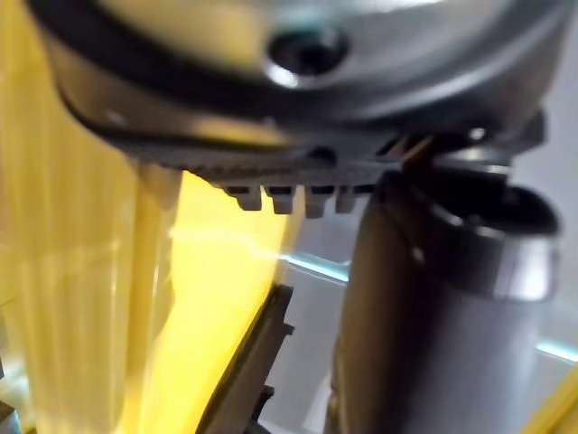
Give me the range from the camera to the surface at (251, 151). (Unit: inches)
2.4 in
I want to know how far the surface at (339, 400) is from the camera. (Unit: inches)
3.1 in
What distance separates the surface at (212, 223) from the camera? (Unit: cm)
14.4 cm
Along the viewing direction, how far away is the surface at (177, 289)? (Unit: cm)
13.2 cm
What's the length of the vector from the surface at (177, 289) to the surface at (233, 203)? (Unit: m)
0.058 m
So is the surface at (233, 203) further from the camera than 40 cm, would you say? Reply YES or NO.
NO
